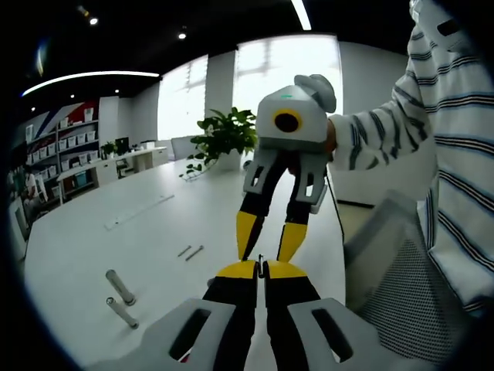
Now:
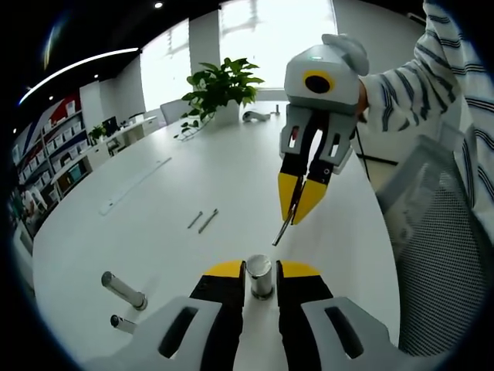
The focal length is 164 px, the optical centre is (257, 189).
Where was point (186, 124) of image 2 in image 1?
[191, 166]
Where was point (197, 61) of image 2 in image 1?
[210, 102]
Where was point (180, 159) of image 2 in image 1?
[181, 198]
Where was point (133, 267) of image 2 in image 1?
[130, 275]
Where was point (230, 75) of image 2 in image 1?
[235, 123]
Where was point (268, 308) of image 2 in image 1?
hidden
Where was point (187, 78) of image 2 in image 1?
[198, 122]
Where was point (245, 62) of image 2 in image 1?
[250, 113]
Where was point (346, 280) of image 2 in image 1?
hidden
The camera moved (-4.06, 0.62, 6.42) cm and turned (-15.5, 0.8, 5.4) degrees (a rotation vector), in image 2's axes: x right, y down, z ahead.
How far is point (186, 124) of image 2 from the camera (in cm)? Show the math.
In image 1: (191, 166)
Lens distortion: too large to triangulate
Depth by eye ≈ 62.7 cm
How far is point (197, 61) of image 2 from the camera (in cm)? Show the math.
In image 1: (210, 102)
Lens distortion: too large to triangulate
Depth by eye ≈ 201.5 cm
